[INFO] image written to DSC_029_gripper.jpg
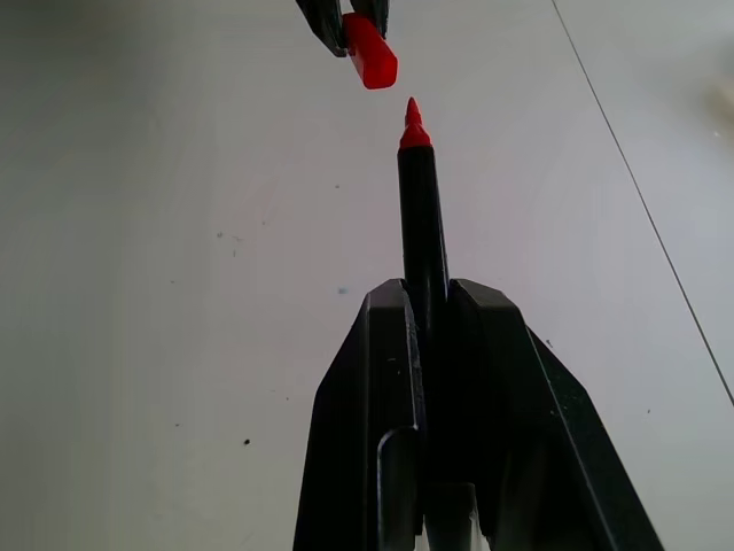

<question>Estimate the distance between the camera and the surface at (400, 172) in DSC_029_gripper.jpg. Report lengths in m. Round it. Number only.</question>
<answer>0.11</answer>
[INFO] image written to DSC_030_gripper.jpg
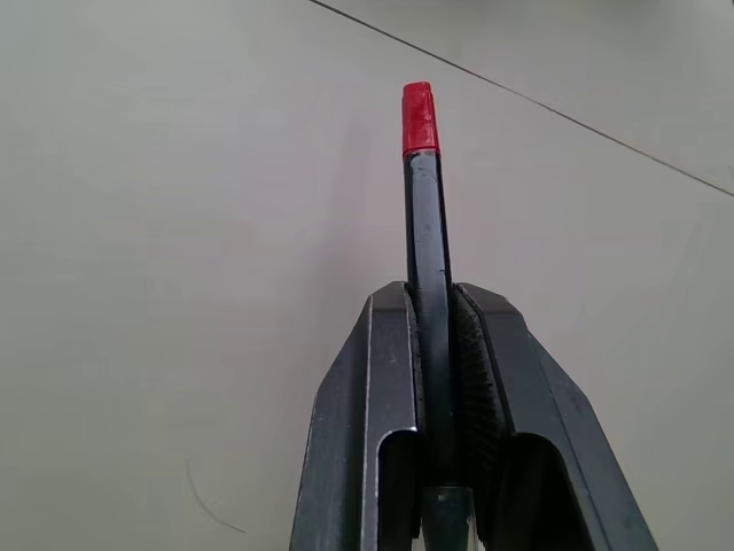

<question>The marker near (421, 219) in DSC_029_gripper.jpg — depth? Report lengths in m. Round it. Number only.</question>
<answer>0.10</answer>
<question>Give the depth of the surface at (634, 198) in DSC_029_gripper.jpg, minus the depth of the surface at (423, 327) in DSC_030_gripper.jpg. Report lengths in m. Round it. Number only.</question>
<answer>0.23</answer>
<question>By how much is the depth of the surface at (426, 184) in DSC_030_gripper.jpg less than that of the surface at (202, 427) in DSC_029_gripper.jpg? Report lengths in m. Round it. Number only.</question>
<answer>0.06</answer>
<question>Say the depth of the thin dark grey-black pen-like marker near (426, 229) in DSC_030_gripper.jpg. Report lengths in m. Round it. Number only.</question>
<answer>0.10</answer>
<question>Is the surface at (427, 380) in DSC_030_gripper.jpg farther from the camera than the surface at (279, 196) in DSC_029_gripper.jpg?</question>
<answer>nope</answer>
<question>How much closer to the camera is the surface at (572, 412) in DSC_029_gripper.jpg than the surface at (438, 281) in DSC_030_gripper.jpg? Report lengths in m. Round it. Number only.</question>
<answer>0.03</answer>
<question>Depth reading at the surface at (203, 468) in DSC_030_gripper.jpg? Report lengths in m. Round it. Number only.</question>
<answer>0.11</answer>
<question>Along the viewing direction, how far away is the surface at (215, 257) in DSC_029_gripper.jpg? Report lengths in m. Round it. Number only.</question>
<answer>0.19</answer>
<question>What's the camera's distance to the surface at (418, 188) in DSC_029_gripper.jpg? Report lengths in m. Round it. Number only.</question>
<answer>0.10</answer>
